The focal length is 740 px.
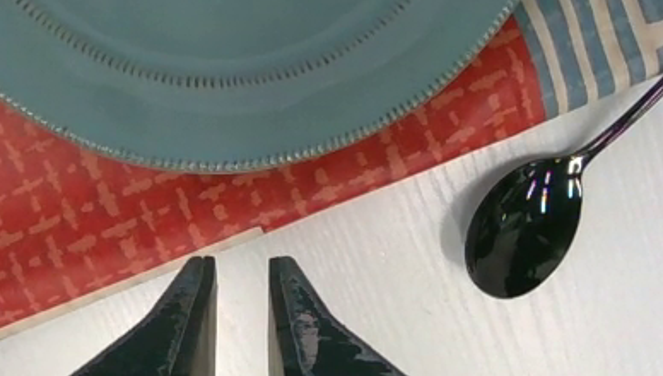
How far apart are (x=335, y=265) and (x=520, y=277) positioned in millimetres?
67

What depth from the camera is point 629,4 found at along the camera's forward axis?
10.06 inches

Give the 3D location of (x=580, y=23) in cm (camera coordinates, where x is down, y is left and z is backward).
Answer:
(-5.5, -8.2, -25.5)

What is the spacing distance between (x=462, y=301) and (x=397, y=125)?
0.076 metres

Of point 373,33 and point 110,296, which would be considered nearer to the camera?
point 373,33

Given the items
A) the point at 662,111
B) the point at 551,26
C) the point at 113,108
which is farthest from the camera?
the point at 662,111

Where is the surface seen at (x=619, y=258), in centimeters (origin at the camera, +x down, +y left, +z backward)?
(2.7, -10.8, -29.2)

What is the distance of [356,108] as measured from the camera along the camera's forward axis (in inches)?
9.52

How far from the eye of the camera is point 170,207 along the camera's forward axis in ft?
0.827

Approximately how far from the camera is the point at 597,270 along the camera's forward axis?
29.2 centimetres

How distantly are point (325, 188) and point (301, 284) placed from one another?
13.3cm

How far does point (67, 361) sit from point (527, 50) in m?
0.198

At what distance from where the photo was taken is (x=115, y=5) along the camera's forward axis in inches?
9.10

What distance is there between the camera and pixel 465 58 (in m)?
0.242

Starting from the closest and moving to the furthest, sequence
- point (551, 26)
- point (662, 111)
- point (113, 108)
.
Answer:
point (113, 108) < point (551, 26) < point (662, 111)

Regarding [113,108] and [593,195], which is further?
[593,195]

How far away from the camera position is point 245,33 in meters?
0.239

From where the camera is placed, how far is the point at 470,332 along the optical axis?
0.290 meters

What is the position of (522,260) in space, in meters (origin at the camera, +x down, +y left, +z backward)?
(0.026, -0.067, -0.274)

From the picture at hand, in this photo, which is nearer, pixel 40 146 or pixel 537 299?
pixel 40 146

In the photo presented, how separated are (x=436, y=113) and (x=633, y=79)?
0.221 ft

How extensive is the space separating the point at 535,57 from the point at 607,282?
96mm

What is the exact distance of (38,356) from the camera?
0.867ft
